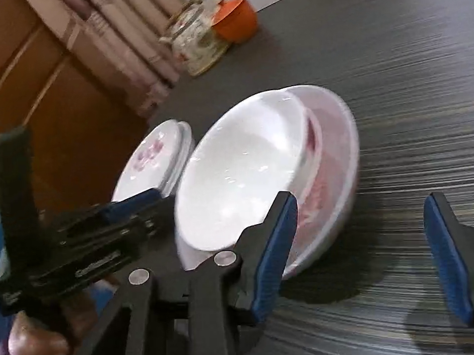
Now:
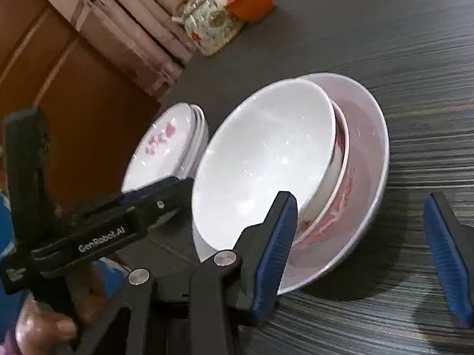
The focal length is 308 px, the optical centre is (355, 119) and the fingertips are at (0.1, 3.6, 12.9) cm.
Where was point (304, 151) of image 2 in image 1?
[280, 158]
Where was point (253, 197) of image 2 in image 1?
[236, 203]
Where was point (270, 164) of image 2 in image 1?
[249, 172]
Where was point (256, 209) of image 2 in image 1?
[239, 214]
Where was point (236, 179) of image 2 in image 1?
[218, 187]
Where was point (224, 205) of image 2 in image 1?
[208, 211]
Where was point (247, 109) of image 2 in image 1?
[228, 120]
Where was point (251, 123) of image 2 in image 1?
[232, 133]
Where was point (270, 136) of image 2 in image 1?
[249, 145]
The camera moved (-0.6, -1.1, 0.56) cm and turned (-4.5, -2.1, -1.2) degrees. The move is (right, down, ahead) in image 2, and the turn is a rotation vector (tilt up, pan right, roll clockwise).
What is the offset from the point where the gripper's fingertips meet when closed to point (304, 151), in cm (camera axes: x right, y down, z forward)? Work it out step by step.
Match in image 1: (280, 158)
Lens distortion: small
With the camera's turn undone = (280, 158) rotated by (4.5, 2.1, 1.2) degrees = (292, 132)
Parallax in y = 132 − 151 = -19 px
Pixels from centre = 132 − 119 = 13 px
Depth = (focal length × move down − pixels from centre × move ahead) ÷ parallax = (308 × (-1.1) − 13 × 0.56) ÷ (-19) = (-338.8 − 7.28) ÷ (-19) = -346.08 ÷ (-19) = 18.2 cm
Right of the camera = (x − centre x) × depth ÷ focal length = (304 − 355) × 18.2 ÷ 308 = -3.0 cm
Down from the camera = (y − centre y) × depth ÷ focal length = (151 − 119) × 18.2 ÷ 308 = 1.9 cm
From the fingertips = (right, down, depth) − fingertips = (-3.0, 1.9, 18.2) − (0.1, 3.6, 12.9) = (-3.1, -1.7, 5.3) cm
Would closing now pinch that exact spot? no
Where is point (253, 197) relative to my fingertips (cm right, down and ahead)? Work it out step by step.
Match in image 1: (236, 203)
Lens distortion: too large to triangulate
Depth ≈ 18.6 cm
Right of the camera ≈ -6.6 cm
Down from the camera ≈ 5.0 cm
From the fingertips = (right, down, depth) − fingertips = (-6.6, 5.0, 18.6) − (0.1, 3.6, 12.9) = (-6.7, 1.4, 5.7) cm
Would closing now pinch that exact spot? no
